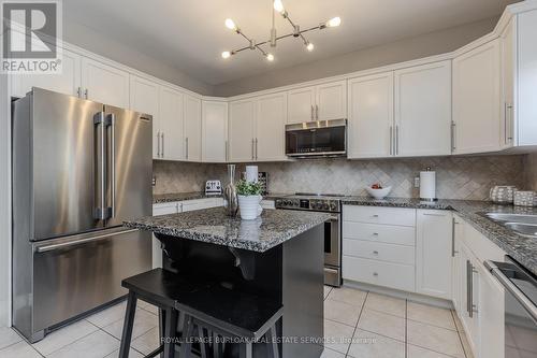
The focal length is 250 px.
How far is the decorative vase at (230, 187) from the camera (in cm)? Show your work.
Endpoints: (229, 163), (232, 217)
True size ~ 33.8 cm
Apparent size = sqrt((232 - 229)**2 + (217 - 163)**2) = 54 px
Depth = focal length * true size / apparent size = 250 * 33.8 / 54 = 156.5 cm
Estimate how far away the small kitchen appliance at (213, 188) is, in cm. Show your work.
Endpoints: (204, 188), (222, 188)
True size ~ 29.3 cm
Apparent size = 222 - 204 = 18 px
Depth = focal length * true size / apparent size = 250 * 29.3 / 18 = 406.9 cm
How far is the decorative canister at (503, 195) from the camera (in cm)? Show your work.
Endpoints: (489, 190), (517, 190)
True size ~ 25.8 cm
Apparent size = 517 - 489 = 28 px
Depth = focal length * true size / apparent size = 250 * 25.8 / 28 = 230.4 cm
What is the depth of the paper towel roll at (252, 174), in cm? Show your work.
Endpoints: (251, 165), (251, 182)
True size ~ 14.4 cm
Apparent size = 182 - 165 = 17 px
Depth = focal length * true size / apparent size = 250 * 14.4 / 17 = 211.8 cm
